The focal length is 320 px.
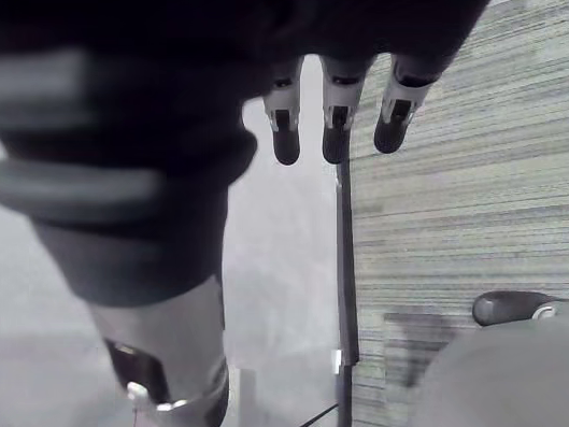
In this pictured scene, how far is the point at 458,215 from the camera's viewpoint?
61.8cm

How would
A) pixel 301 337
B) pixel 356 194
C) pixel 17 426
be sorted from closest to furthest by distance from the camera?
pixel 17 426
pixel 301 337
pixel 356 194

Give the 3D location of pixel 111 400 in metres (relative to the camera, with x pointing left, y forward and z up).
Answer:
(0.151, 0.275, -0.163)

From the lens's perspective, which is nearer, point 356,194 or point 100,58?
point 100,58

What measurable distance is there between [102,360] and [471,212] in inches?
24.57

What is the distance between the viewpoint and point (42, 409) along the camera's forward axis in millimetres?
232

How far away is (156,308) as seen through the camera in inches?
2.73

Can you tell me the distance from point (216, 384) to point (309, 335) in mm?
510

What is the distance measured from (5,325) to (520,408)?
1.025 feet

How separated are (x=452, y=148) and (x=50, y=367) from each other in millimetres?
708

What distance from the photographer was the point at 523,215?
1.813 feet

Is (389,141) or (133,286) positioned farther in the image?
(389,141)

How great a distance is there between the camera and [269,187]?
54.7cm

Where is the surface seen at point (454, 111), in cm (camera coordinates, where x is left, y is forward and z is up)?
(-35.1, 67.4, 21.0)

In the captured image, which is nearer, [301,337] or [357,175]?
[301,337]

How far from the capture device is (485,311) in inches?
20.89

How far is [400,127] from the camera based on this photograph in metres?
0.159

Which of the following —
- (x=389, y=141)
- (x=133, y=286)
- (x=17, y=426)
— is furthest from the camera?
(x=17, y=426)

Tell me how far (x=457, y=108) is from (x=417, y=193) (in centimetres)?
18.9

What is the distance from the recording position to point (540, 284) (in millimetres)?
514

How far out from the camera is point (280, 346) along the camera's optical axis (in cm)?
49.9

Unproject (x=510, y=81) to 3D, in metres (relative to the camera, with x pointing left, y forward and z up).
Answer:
(-0.434, 0.626, 0.253)

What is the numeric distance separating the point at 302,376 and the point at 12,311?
0.437 metres
